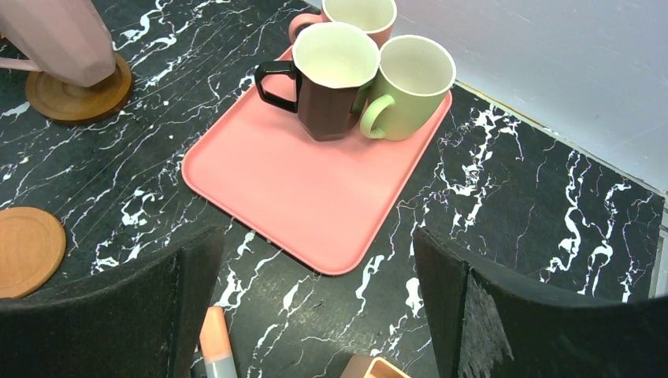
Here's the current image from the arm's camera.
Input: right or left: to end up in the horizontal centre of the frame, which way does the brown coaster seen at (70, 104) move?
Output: right
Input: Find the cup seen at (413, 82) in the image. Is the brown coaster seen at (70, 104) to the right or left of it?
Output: left
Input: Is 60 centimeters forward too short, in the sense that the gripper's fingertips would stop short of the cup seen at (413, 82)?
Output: No
